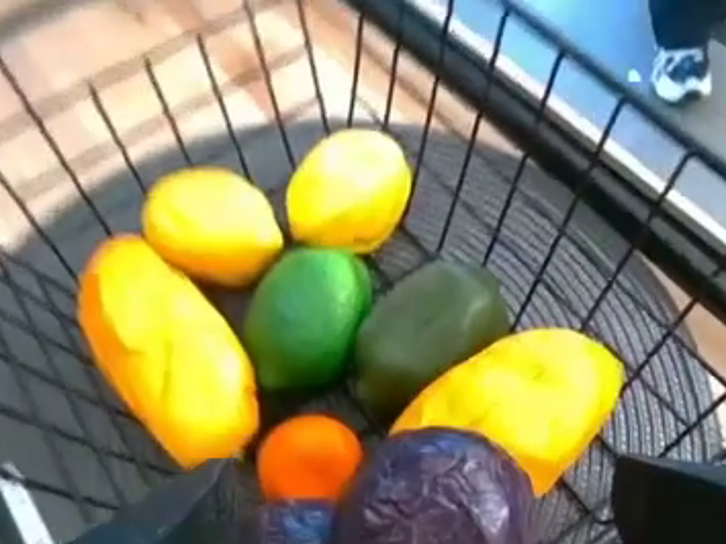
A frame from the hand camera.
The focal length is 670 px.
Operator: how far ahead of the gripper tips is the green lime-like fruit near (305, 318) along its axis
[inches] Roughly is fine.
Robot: 7 in.
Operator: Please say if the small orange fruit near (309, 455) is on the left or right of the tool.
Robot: Left.
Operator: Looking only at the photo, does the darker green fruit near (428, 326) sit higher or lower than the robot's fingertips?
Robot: Higher.
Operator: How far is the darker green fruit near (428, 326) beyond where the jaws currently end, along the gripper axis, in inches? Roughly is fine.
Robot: 6 in.
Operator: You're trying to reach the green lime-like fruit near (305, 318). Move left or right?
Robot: Left.
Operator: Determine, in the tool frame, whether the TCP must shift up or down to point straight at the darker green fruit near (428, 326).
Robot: Down.
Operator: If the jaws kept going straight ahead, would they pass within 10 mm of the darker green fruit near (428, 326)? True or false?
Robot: False.
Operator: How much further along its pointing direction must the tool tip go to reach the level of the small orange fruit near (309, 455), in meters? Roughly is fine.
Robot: 0.13 m.
